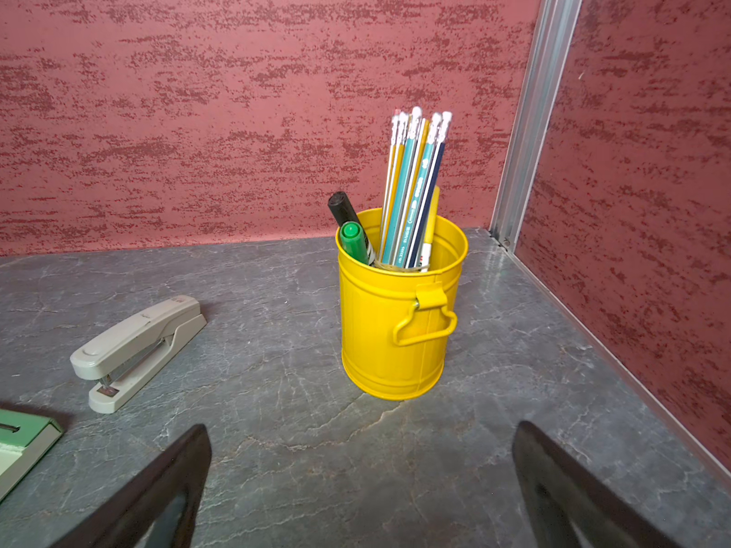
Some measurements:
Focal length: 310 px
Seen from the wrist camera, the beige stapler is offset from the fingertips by 18.0 cm to the left.
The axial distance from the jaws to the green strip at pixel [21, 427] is 8.0 cm.
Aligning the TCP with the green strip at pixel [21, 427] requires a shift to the left.
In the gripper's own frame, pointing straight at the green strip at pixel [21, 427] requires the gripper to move down.
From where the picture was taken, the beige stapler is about 24.4 cm away.
